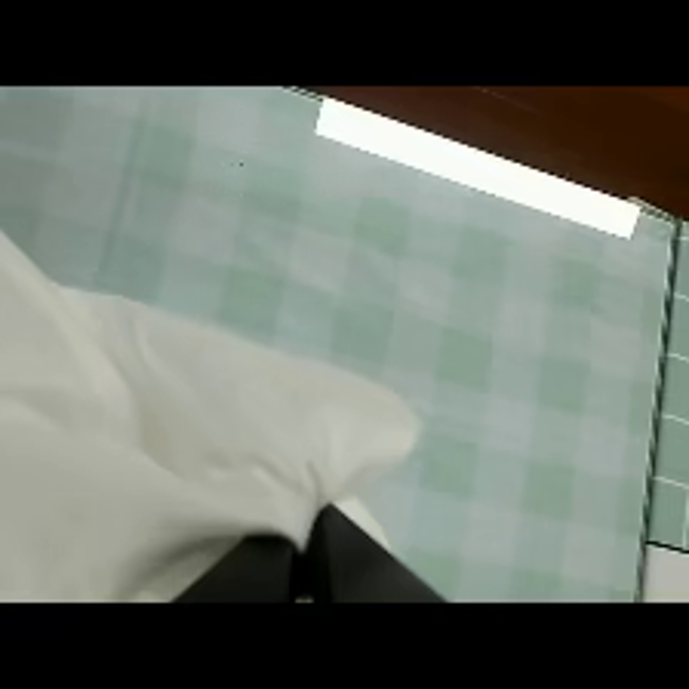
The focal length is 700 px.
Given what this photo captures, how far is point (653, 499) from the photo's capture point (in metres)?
0.527

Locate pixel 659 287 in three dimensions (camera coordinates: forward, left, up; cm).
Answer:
(55.8, -28.5, 7.6)

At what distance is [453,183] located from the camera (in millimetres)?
524

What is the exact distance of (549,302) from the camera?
1.739ft

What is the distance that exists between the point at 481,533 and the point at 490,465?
4.8 cm

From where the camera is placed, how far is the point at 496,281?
20.52 inches

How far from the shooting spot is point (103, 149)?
456mm

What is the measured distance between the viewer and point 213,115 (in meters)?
0.481

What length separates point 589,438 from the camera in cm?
52.2

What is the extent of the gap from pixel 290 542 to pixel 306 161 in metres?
0.380

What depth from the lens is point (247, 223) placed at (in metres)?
0.476

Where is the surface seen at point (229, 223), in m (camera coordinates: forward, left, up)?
(0.473, 0.047, 0.108)

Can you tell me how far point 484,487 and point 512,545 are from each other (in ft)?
0.147

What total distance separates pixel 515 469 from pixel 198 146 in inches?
12.36

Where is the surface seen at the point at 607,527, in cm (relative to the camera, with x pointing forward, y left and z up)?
(51.5, -22.5, -10.4)

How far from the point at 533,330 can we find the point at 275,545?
16.21 inches

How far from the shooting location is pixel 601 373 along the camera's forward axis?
1.750 feet

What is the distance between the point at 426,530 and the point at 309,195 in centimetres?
24.4
